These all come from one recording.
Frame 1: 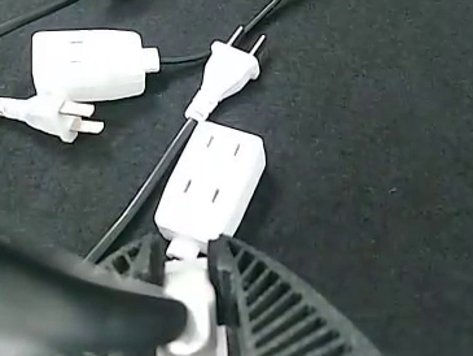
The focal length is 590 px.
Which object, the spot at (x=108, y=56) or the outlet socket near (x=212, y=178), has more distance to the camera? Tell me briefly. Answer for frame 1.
The spot at (x=108, y=56), I'd say.

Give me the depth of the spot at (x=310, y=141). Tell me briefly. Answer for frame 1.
25.6cm from the camera.

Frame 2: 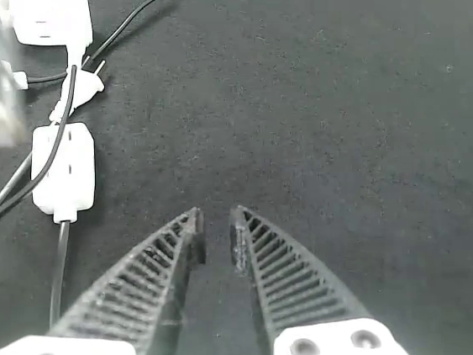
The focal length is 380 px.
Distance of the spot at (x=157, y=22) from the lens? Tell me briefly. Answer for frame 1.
About 29.8cm from the camera.

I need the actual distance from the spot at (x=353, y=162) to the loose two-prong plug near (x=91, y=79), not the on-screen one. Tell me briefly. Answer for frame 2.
Around 17.8cm.

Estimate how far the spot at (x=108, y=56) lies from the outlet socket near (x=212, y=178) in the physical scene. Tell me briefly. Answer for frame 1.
Approximately 8.1cm.

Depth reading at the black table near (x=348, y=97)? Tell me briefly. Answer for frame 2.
The depth is 27.1cm.

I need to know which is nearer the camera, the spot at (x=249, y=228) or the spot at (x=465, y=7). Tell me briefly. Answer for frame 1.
The spot at (x=249, y=228) is nearer.

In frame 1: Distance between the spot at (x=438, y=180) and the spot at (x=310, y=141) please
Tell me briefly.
roughly 5.5cm

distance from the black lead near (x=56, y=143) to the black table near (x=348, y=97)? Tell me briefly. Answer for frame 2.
It's about 19.4cm.

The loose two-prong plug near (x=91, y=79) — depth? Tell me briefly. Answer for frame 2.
The loose two-prong plug near (x=91, y=79) sits about 24.6cm away.

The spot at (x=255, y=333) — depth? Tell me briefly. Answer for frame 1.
About 10.4cm from the camera.

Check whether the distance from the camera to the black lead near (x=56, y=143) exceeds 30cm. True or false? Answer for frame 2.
false

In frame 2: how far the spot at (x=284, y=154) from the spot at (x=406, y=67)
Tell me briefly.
About 12.6cm apart.

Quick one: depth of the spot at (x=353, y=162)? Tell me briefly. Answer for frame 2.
Its depth is about 24.8cm.

